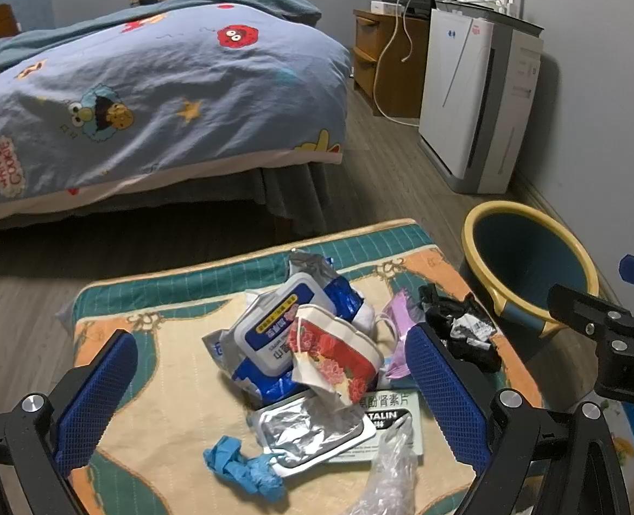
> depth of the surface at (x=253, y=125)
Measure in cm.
51.7 cm
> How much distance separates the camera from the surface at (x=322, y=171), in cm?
72.0 cm
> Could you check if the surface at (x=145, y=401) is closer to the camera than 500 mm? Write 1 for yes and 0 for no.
1
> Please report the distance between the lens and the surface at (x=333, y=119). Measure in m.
0.526 m
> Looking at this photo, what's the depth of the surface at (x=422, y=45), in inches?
47.1 in
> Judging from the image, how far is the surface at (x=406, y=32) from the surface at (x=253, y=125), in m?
1.110 m
